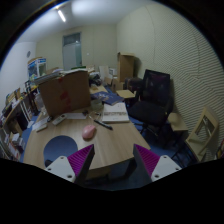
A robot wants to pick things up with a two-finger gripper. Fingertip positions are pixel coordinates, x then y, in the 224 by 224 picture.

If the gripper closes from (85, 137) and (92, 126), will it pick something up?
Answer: No

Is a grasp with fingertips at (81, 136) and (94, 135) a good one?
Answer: Yes

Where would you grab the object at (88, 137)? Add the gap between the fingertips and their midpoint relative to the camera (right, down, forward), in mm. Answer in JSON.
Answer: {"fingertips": [[81, 133], [93, 136]], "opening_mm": 81, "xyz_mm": [-140, 133, 469]}

